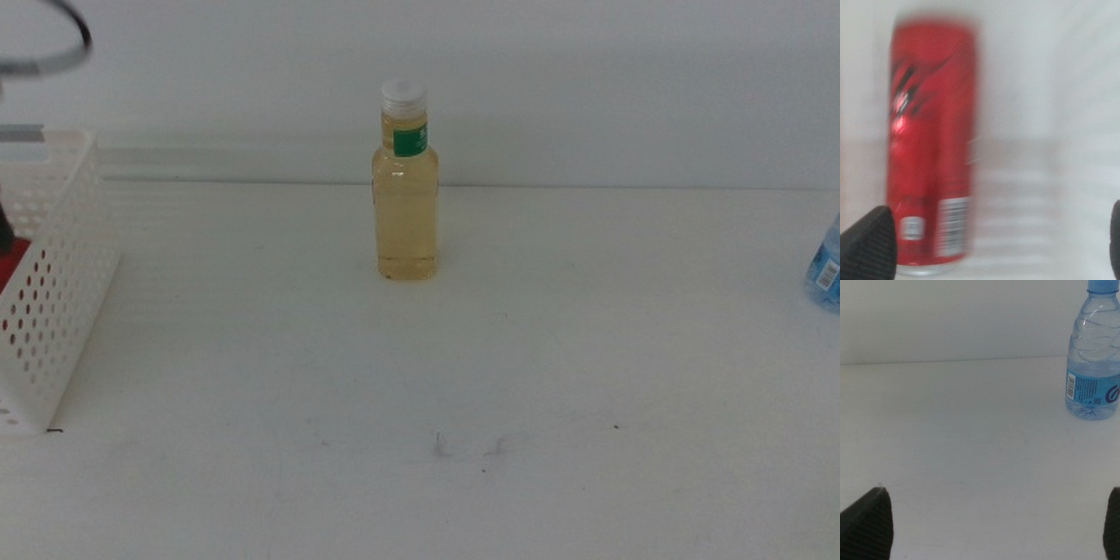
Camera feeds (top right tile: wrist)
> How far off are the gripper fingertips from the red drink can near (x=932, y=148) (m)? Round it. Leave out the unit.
0.09
